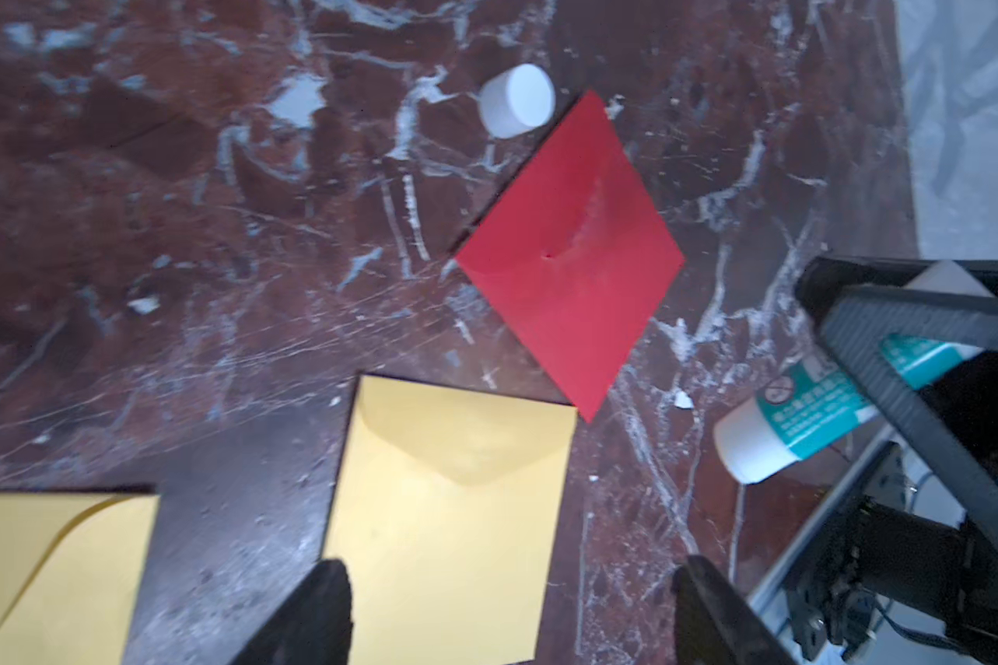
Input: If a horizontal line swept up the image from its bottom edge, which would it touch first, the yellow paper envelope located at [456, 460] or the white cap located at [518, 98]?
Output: The yellow paper envelope.
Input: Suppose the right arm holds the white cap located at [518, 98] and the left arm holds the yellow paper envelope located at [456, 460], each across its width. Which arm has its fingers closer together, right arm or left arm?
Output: Right arm.
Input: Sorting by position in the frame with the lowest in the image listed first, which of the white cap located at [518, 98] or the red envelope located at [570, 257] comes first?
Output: The red envelope.
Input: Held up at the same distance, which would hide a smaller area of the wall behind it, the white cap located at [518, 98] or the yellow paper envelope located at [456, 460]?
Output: The white cap.
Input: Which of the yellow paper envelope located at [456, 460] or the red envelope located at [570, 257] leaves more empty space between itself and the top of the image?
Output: The yellow paper envelope.
